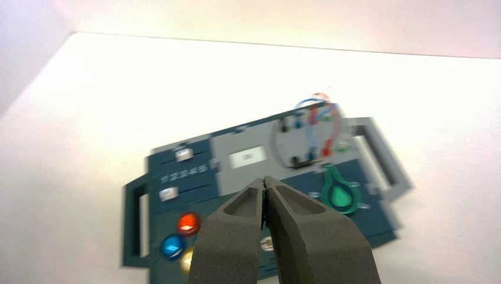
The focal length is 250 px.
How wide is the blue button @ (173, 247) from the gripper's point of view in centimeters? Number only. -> 2.8
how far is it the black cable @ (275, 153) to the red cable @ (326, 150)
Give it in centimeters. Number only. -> 7.3
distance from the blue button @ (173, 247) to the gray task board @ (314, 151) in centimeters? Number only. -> 23.0
